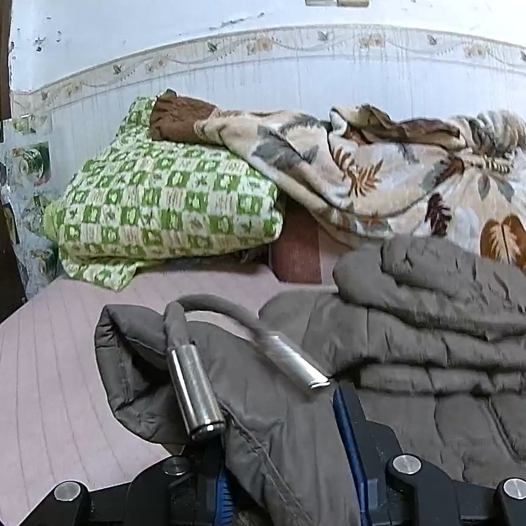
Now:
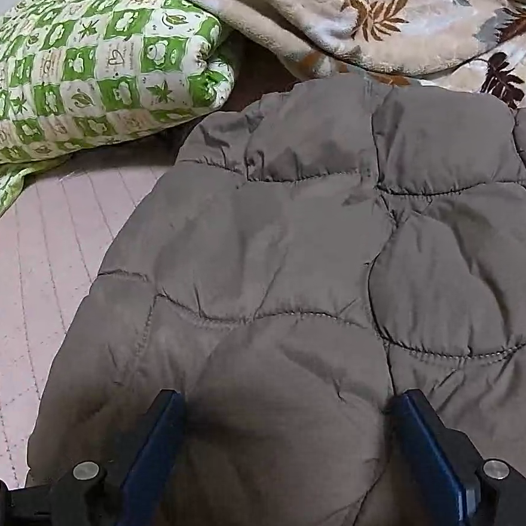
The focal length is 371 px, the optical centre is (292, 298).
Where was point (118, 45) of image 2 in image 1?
[222, 196]
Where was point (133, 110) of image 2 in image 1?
[228, 236]
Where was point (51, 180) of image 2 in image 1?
[156, 274]
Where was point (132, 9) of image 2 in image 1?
[229, 174]
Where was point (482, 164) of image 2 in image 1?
[403, 256]
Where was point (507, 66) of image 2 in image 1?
[440, 200]
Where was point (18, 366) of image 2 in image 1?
hidden
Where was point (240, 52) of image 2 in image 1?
[285, 204]
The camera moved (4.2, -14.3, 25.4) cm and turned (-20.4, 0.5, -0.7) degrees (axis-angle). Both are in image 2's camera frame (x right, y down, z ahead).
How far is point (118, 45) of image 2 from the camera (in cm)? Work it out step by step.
In image 1: (222, 196)
Lens distortion: too large to triangulate
Estimated depth ~ 26.0 cm
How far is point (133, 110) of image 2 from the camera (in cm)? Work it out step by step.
In image 1: (228, 236)
Lens distortion: too large to triangulate
Estimated depth ~ 31.1 cm
